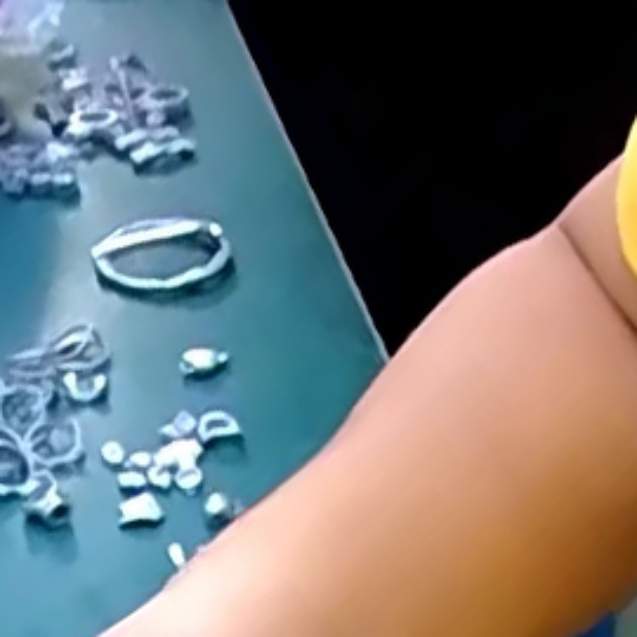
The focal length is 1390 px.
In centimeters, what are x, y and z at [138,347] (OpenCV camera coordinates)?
(-7.0, 1.1, 53.4)

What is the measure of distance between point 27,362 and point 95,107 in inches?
10.38

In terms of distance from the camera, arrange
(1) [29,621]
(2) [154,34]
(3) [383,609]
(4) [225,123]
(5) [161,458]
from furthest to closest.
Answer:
(2) [154,34]
(4) [225,123]
(5) [161,458]
(1) [29,621]
(3) [383,609]

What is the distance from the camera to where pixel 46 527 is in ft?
1.42

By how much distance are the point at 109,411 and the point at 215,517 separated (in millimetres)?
85

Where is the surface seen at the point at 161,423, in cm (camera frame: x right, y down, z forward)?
(-5.6, 3.7, 49.0)

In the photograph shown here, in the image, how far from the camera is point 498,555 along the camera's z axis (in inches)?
12.29

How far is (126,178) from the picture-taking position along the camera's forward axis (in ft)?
2.24

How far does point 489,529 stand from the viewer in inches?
12.32

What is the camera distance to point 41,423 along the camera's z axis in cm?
48.2

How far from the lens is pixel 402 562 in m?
0.29

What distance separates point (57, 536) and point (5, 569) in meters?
0.02

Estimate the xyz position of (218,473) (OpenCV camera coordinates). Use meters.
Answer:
(-0.034, 0.052, 0.464)

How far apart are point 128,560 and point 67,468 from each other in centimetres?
5.3

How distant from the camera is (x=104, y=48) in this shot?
80.6 cm

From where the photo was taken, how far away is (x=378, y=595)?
284 millimetres

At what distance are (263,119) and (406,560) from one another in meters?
0.47

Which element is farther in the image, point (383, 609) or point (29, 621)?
point (29, 621)

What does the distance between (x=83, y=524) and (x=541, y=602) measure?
0.17m

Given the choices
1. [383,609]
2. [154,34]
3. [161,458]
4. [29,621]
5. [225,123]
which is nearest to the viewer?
[383,609]

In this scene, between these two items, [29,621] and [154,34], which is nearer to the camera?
[29,621]

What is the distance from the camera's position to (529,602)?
317 mm

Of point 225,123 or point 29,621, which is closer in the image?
point 29,621
